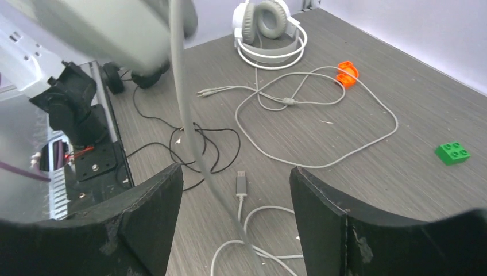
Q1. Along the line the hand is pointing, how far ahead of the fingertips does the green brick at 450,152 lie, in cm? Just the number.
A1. 16.5

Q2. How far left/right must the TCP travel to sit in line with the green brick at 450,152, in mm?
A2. 354 to the right

